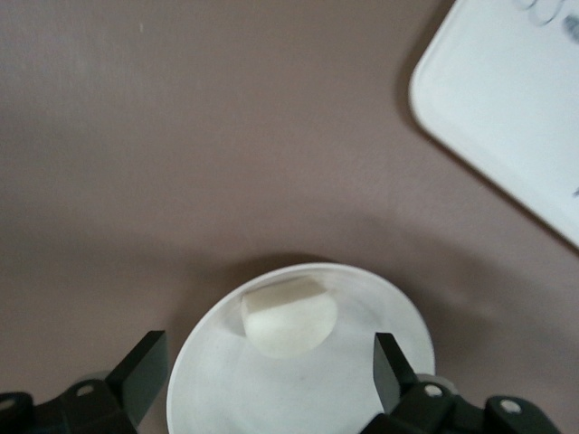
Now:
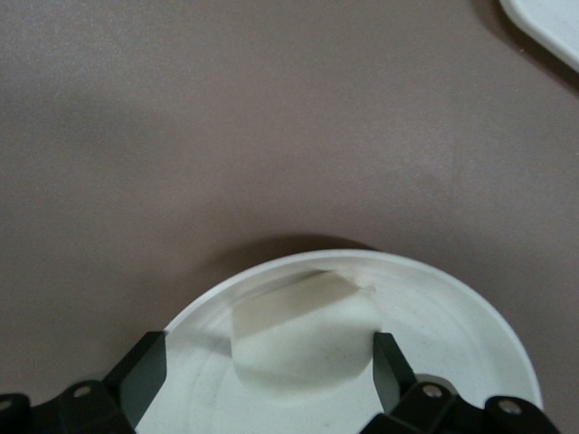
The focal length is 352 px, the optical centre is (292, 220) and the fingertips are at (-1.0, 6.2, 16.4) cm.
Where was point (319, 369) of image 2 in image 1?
[297, 336]
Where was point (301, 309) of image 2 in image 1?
[289, 299]
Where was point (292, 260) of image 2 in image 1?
[284, 268]
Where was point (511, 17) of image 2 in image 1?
[420, 126]
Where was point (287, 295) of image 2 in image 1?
[280, 289]
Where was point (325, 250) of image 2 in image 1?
[304, 264]
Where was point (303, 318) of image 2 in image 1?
[290, 305]
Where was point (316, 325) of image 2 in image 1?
[298, 309]
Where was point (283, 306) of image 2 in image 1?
[278, 295]
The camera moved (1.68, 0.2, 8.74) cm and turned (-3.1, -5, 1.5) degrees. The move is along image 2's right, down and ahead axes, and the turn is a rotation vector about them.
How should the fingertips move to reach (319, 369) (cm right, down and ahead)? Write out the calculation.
Match in image 1: (297, 336)
Lens distortion: small
Corrected for the turn = (297, 336) rotated by (3.1, 5, -1.5) degrees = (330, 315)
Parallax in y = 315 - 369 = -54 px
Pixels from centre = 315 - 220 = 95 px
Depth = (focal length * move down - pixels from centre * move ahead) / parallax = (352 * 0.2 - 95 * 8.74) / (-54) = (70.4 - 830.3) / (-54) = -759.9 / (-54) = 14.1 cm
Right of the camera = (x - centre x) * depth / focal length = (319 - 292) * 14.1 / 352 = 1.1 cm
Down from the camera = (y - centre y) * depth / focal length = (369 - 220) * 14.1 / 352 = 6.0 cm
Offset = (right, down, depth) - fingertips = (1.1, 6.0, 14.1) - (-1.0, 6.2, 16.4) = (2.1, -0.2, -2.3) cm
Between the fingers? maybe
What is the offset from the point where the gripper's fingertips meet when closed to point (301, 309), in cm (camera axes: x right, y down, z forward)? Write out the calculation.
Match in image 1: (289, 299)
Lens distortion: small
Corrected for the turn = (289, 299) rotated by (3.1, 5, -1.5) degrees = (321, 279)
Parallax in y = 279 - 309 = -30 px
Pixels from centre = 279 - 220 = 59 px
Depth = (focal length * move down - pixels from centre * move ahead) / parallax = (352 * 0.2 - 59 * 8.74) / (-30) = (70.4 - 515.66) / (-30) = -445.26 / (-30) = 14.8 cm
Right of the camera = (x - centre x) * depth / focal length = (301 - 292) * 14.8 / 352 = 0.4 cm
Down from the camera = (y - centre y) * depth / focal length = (309 - 220) * 14.8 / 352 = 3.7 cm
Offset = (right, down, depth) - fingertips = (0.4, 3.7, 14.8) - (-1.0, 6.2, 16.4) = (1.4, -2.5, -1.6) cm
Between the fingers? no
